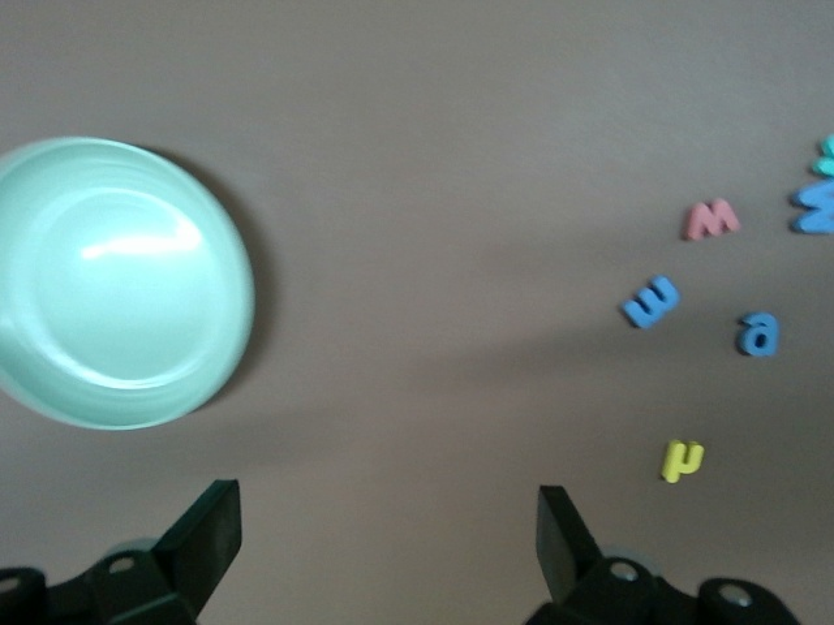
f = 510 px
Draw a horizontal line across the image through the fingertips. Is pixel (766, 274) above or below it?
above
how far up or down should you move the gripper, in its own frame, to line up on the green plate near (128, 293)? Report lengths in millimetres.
up: 62 millimetres
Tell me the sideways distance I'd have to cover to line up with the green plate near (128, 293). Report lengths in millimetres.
left: 200 millimetres
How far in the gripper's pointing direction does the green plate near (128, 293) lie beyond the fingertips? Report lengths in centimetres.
20.2 centimetres
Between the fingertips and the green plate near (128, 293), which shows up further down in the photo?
the fingertips
